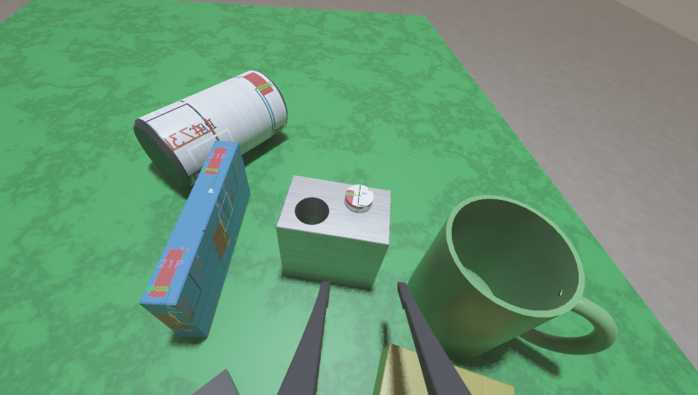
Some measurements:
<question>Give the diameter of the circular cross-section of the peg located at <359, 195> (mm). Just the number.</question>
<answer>18</answer>
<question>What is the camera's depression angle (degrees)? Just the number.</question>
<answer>50</answer>
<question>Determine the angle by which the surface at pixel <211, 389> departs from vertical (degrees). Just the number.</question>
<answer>67</answer>
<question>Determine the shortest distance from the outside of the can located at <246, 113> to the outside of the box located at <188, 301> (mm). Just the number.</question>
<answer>13</answer>
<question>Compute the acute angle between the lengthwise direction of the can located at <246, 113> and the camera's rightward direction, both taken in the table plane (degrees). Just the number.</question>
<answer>52</answer>
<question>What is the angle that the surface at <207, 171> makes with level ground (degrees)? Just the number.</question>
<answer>0</answer>
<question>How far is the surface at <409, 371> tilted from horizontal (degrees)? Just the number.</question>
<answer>0</answer>
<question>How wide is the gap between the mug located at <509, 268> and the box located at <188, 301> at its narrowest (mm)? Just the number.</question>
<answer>138</answer>
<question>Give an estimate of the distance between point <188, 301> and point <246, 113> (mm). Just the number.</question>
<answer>168</answer>
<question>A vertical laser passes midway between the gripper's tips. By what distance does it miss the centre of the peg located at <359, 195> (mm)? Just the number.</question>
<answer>53</answer>
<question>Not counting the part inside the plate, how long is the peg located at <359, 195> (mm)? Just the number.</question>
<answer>7</answer>
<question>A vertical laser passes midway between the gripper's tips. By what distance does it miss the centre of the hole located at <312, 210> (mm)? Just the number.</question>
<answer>55</answer>
